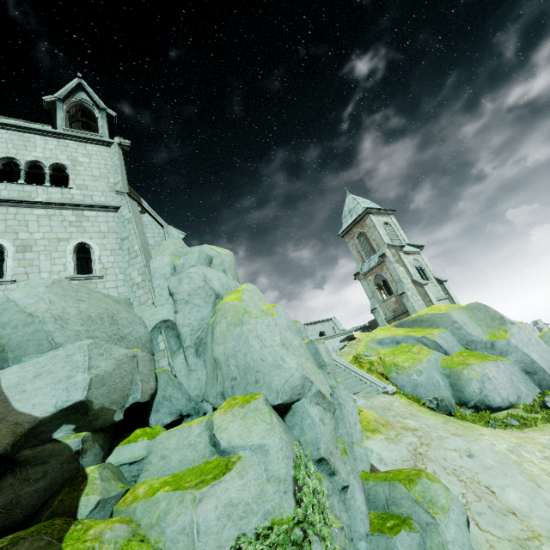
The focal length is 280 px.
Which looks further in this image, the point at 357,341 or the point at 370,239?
the point at 370,239

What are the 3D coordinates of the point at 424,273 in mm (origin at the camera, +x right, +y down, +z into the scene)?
(17211, -148, 31562)

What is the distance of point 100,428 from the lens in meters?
7.75

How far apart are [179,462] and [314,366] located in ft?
16.8

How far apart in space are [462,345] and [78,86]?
3244 cm

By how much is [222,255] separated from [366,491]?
11334 millimetres

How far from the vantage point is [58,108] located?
55.7 ft

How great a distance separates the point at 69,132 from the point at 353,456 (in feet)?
70.5

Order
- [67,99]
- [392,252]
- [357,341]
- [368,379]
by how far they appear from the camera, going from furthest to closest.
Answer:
[392,252] > [357,341] > [67,99] > [368,379]

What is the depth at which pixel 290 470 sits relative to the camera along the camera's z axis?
21.1 feet

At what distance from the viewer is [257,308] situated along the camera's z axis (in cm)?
1018

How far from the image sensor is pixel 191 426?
7461 mm

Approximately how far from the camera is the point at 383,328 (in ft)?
80.1

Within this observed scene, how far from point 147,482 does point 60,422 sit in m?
2.68

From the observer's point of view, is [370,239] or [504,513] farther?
[370,239]

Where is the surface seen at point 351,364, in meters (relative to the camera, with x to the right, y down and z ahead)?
(5.03, 5.94, 18.20)

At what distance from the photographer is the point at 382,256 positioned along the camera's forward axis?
31.0m

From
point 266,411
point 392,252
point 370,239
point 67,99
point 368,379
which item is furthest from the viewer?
point 370,239

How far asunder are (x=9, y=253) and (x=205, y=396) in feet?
34.7

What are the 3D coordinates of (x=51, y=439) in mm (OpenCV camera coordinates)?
(-5517, 4056, 6777)

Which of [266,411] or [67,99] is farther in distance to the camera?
[67,99]

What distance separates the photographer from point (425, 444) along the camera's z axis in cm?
1084

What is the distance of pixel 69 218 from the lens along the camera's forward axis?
44.9ft
